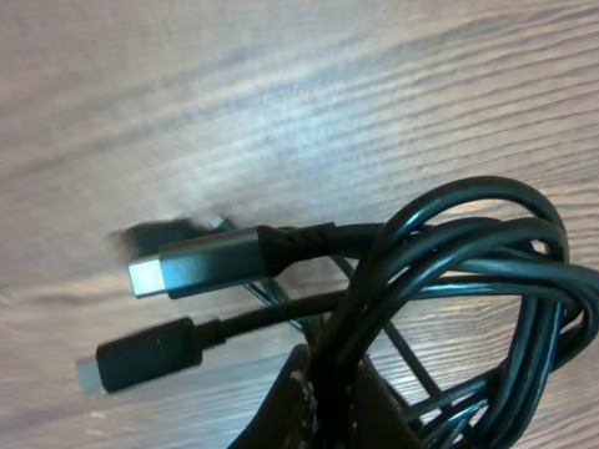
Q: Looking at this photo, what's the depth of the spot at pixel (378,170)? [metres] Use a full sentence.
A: The distance between the lens and the spot at pixel (378,170) is 0.261 m.
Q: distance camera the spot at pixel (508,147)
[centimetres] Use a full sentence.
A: From where the picture was taken, the spot at pixel (508,147) is about 26.3 cm away.
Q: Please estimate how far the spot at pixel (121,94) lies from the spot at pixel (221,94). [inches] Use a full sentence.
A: Going straight from the spot at pixel (121,94) to the spot at pixel (221,94) covers 2.3 in.
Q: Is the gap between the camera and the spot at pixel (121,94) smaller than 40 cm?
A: Yes
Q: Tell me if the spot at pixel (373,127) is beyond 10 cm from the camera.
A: Yes
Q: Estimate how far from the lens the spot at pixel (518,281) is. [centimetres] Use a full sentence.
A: The depth of the spot at pixel (518,281) is 9.5 cm.
